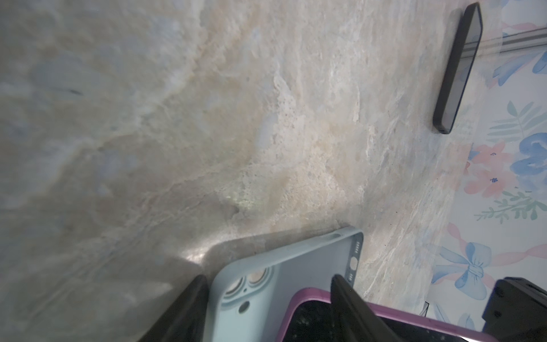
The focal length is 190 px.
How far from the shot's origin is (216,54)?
0.080 meters

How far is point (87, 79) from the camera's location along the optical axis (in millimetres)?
59

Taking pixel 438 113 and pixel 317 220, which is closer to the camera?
pixel 317 220

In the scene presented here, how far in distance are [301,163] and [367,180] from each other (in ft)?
0.318

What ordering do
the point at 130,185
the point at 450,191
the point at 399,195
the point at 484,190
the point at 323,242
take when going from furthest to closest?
1. the point at 484,190
2. the point at 450,191
3. the point at 399,195
4. the point at 323,242
5. the point at 130,185

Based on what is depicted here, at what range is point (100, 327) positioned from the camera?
7.4cm

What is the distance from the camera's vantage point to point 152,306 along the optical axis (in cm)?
8.4

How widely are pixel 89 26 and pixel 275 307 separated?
0.155 meters

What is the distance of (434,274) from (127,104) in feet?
2.757

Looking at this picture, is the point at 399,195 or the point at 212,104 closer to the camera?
the point at 212,104

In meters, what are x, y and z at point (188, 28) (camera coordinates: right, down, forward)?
(-0.030, -0.052, 0.072)

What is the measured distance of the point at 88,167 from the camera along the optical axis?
0.206 ft

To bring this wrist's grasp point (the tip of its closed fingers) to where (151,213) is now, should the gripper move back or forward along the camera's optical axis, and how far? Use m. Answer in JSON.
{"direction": "back", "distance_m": 0.017}

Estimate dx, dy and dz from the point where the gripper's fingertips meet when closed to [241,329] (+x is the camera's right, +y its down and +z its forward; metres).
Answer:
(-0.015, 0.036, 0.020)

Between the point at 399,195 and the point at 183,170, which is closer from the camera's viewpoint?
the point at 183,170

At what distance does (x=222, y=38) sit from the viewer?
80mm

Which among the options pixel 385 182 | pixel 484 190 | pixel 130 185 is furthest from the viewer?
pixel 484 190

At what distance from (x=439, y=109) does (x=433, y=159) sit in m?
0.087

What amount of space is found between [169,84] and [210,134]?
0.075ft

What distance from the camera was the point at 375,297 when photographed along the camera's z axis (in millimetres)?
271

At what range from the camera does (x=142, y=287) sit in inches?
3.15

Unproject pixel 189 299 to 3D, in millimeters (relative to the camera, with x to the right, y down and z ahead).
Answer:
(-31, 46, 76)

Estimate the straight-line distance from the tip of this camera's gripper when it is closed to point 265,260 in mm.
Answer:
19

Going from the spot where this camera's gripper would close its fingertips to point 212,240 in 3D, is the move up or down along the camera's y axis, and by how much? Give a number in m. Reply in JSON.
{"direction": "up", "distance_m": 0.021}

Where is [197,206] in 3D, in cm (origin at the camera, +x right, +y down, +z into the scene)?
(-3.3, 1.3, 8.7)

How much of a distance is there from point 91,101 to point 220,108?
0.043 meters

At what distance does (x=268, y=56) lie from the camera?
9.4 centimetres
